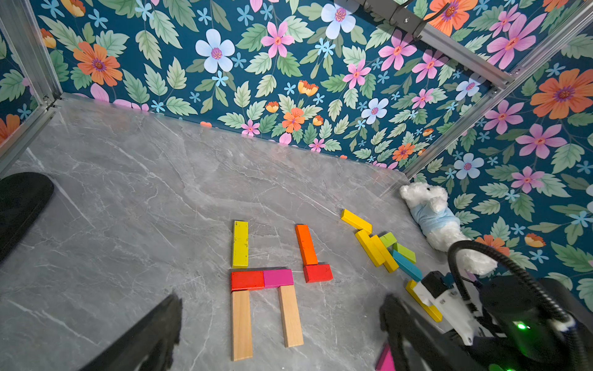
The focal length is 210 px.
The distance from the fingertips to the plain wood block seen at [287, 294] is 324mm.
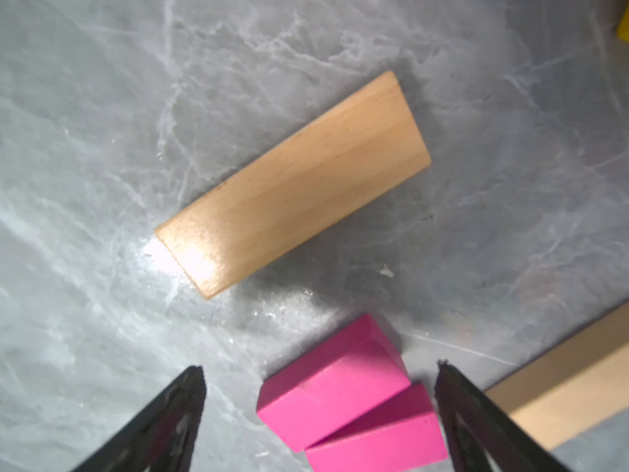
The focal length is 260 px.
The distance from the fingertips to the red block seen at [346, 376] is 19mm.
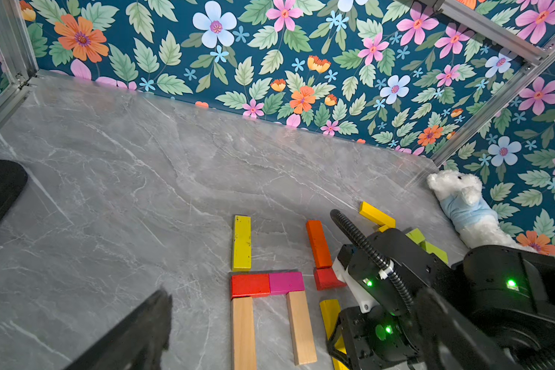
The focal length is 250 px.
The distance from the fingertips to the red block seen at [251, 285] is 328mm.
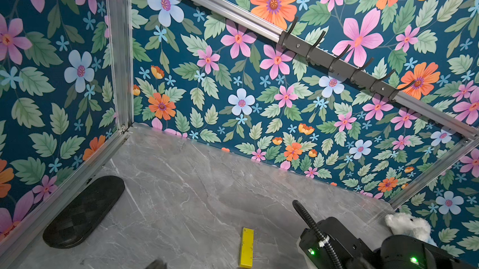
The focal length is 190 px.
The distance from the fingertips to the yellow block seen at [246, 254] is 390mm.
